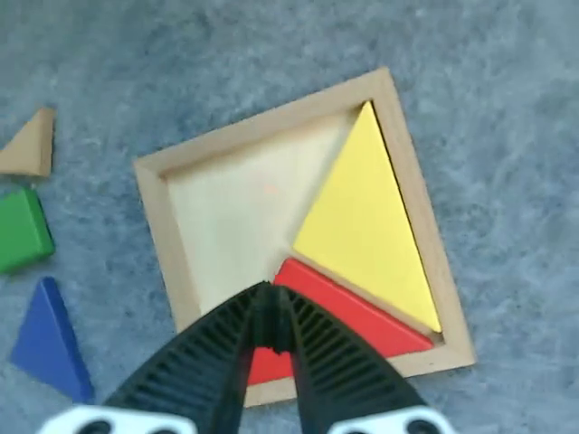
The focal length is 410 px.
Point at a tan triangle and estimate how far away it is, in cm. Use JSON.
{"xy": [29, 146], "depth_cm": 20.1}
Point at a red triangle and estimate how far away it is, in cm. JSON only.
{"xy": [362, 313], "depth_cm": 16.6}
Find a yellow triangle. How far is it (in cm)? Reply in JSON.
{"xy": [365, 225], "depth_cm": 16.6}
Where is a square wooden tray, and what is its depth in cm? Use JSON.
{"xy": [153, 169], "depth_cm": 18.9}
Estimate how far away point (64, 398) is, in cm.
20.6
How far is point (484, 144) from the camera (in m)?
0.164
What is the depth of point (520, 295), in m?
0.162
